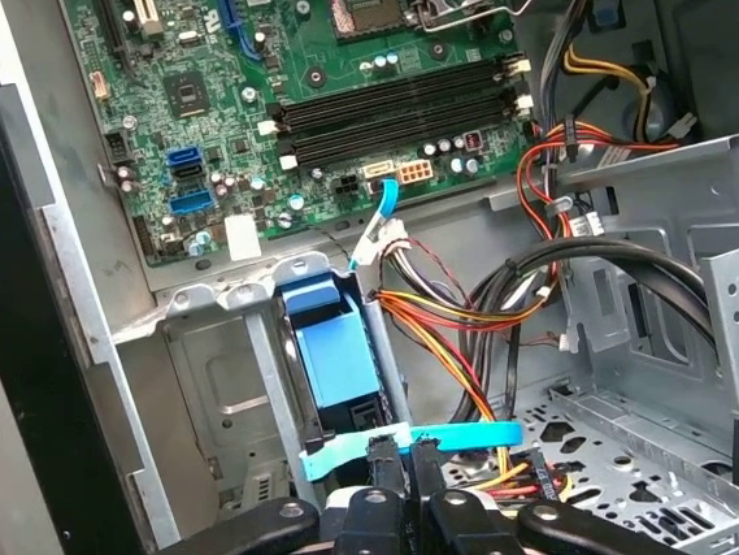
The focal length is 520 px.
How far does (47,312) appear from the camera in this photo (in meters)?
0.132

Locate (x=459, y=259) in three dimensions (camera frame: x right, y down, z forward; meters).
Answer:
(0.058, -0.012, 0.334)

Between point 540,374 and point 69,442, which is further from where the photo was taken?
point 540,374

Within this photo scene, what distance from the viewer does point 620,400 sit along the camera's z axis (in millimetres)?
312

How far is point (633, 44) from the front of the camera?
34.2 cm

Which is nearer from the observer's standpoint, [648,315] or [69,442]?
[69,442]

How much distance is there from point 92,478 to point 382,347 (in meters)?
0.094

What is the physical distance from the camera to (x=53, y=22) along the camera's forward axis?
0.260 meters

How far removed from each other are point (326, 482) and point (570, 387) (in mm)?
228

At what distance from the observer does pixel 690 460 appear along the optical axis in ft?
0.788

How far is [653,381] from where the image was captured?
0.935ft

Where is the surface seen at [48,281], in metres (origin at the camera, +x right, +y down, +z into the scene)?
(-0.084, 0.001, 0.133)

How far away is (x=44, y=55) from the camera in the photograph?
23.3cm

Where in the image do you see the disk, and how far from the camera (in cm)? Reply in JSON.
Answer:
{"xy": [337, 363], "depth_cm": 16.4}

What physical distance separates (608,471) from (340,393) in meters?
0.162

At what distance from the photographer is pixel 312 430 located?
16.9 centimetres

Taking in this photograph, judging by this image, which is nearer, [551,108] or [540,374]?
[551,108]

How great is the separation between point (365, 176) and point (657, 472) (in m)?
0.213
